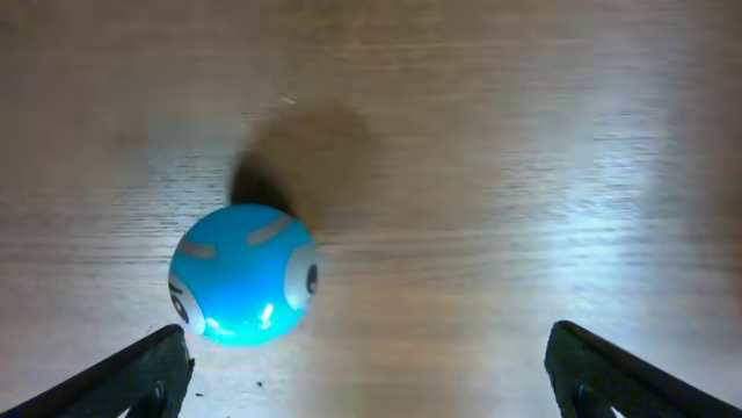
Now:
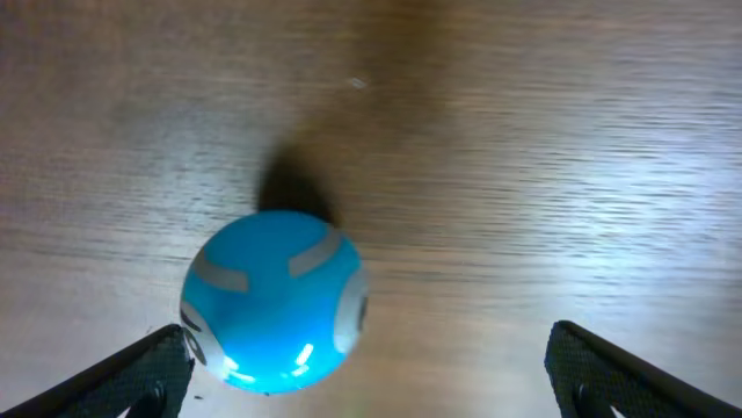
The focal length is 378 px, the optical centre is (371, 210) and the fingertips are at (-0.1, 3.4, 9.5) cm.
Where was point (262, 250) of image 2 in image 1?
[228, 230]
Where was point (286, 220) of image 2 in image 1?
[248, 209]
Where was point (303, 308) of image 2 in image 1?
[259, 269]
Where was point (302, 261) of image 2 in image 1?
[258, 235]
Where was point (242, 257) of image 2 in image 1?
[212, 234]
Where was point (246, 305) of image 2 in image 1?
[216, 269]
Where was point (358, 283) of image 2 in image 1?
[307, 254]
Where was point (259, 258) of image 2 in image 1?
[225, 235]
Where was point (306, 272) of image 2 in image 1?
[262, 242]
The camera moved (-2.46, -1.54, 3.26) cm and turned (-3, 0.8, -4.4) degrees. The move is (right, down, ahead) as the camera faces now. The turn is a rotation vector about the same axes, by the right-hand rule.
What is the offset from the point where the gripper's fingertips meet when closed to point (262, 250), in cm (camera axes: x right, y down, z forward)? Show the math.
Same point in image 1: (228, 230)
Lens distortion: small
Corrected for the turn = (228, 230) rotated by (3, -0.8, 4.4) degrees = (222, 199)
Shift in y = 199 - 250 = -51 px
Pixels from centre = 199 - 210 = -11 px
Depth = (focal length * move down - pixels from centre * move ahead) / shift = (378 * (-1.54) - (-11) * 3.26) / (-51) = (-582.12 - (-35.86)) / (-51) = -546.26 / (-51) = 10.7 cm
Right of the camera = (x - centre x) * depth / focal length = (262 - 371) * 10.7 / 378 = -3.1 cm
Down from the camera = (y - centre y) * depth / focal length = (250 - 210) * 10.7 / 378 = 1.1 cm
Offset = (right, down, depth) - fingertips = (-3.1, 1.1, 10.7) - (-0.1, 3.4, 9.5) = (-3.0, -2.3, 1.2) cm
Between the fingers? no
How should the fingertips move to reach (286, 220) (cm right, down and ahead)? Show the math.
Same point in image 1: (248, 209)
Lens distortion: small
Corrected for the turn = (248, 209) rotated by (3, -0.8, 4.4) degrees = (243, 179)
Shift in x = 243 - 286 = -43 px
Pixels from centre = 243 - 371 = -128 px
Depth = (focal length * move right - pixels from centre * move ahead) / shift = (378 * (-2.46) - (-128) * 3.26) / (-43) = (-929.88 - (-417.28)) / (-43) = -512.6 / (-43) = 11.9 cm
Right of the camera = (x - centre x) * depth / focal length = (286 - 371) * 11.9 / 378 = -2.7 cm
Down from the camera = (y - centre y) * depth / focal length = (220 - 210) * 11.9 / 378 = 0.3 cm
Offset = (right, down, depth) - fingertips = (-2.7, 0.3, 11.9) - (-0.1, 3.4, 9.5) = (-2.6, -3.1, 2.4) cm
Between the fingers? no
